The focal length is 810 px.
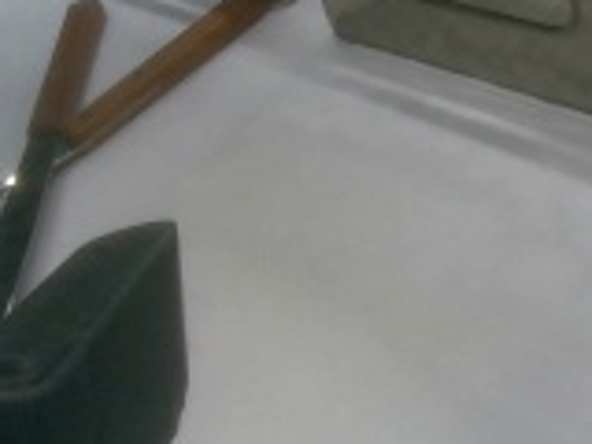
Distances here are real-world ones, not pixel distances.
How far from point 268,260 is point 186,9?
0.166 m

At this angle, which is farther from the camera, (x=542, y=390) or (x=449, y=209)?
(x=449, y=209)

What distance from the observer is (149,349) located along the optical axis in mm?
88

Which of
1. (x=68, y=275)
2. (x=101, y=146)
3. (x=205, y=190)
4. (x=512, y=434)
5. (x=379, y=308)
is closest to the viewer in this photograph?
(x=68, y=275)

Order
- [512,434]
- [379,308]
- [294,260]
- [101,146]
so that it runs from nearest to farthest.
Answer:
[512,434]
[379,308]
[294,260]
[101,146]

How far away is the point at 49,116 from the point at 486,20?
0.173m

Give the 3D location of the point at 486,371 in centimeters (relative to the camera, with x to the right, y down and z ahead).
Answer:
(4.8, 3.8, 19.9)

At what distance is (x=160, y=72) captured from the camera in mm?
324

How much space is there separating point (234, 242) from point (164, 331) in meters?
0.167

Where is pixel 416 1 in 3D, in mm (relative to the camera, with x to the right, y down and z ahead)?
(40, -73, 264)

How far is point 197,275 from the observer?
0.254 metres

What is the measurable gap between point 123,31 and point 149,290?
1.007ft

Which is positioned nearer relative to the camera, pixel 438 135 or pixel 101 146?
pixel 438 135

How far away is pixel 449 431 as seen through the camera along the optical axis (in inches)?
7.53

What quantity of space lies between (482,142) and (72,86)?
0.176 metres

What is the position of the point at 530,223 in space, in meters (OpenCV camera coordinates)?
(0.068, 0.001, 0.225)

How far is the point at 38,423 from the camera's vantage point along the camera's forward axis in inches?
2.62

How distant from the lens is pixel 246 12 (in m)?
0.340

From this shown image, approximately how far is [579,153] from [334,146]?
0.082 m

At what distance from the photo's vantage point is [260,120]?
297mm

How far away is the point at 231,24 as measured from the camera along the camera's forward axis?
33.6 cm

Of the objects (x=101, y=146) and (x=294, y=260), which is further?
(x=101, y=146)

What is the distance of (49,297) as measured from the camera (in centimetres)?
8.2
